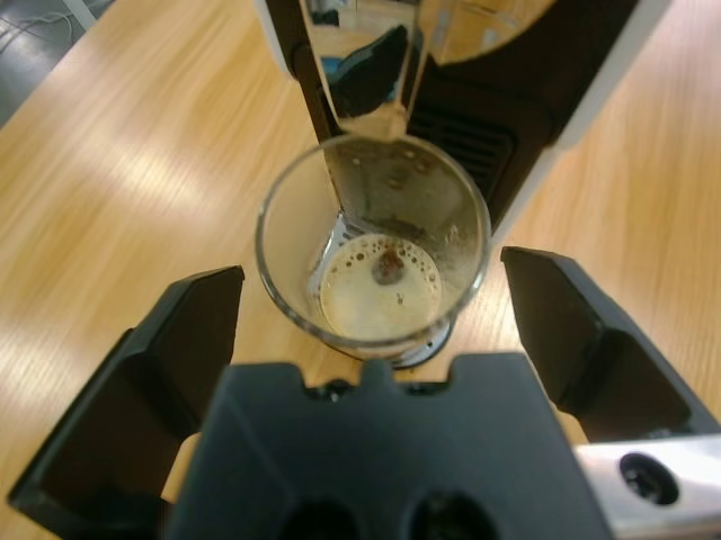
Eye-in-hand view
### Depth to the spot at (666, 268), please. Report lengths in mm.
202

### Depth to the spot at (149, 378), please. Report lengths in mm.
74

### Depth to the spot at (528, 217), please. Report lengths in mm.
218

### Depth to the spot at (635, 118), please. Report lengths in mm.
237

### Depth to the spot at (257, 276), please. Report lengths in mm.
218

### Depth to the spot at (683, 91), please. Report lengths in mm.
243

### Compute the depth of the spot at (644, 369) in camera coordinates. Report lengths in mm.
65

